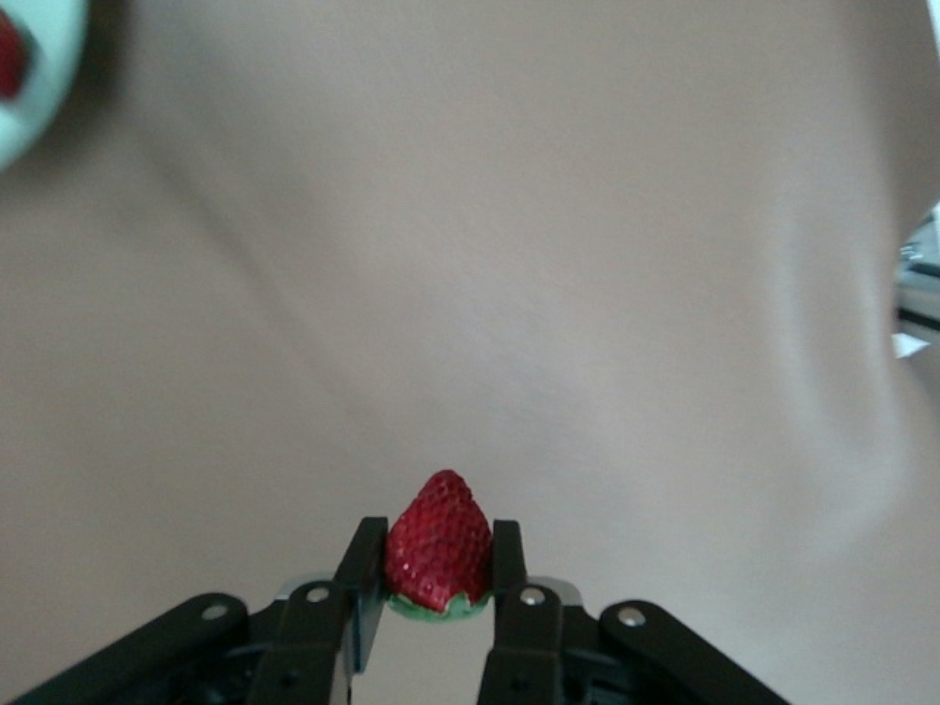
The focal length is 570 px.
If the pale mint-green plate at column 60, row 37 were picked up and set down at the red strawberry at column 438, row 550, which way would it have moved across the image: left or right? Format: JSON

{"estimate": "right"}

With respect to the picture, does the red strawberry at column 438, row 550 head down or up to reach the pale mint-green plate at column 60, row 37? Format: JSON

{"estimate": "up"}

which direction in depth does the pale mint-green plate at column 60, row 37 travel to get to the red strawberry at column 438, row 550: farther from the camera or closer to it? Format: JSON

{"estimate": "closer"}

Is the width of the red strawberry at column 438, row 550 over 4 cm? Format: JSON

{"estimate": false}

